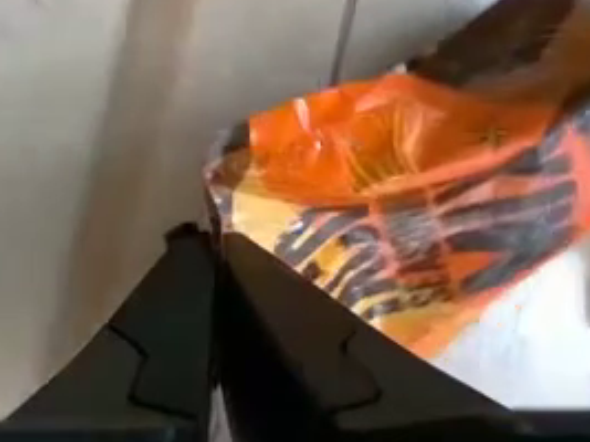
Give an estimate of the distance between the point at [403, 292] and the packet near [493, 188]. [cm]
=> The Euclidean distance from the point at [403, 292] to the packet near [493, 188] measures 2 cm.
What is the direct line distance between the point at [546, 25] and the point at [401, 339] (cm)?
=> Straight-line distance, the point at [546, 25] to the point at [401, 339]: 6 cm.
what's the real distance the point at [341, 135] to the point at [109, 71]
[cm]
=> Measured point to point, the point at [341, 135] and the point at [109, 71] are 4 cm apart.
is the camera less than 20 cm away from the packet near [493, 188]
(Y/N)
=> Y
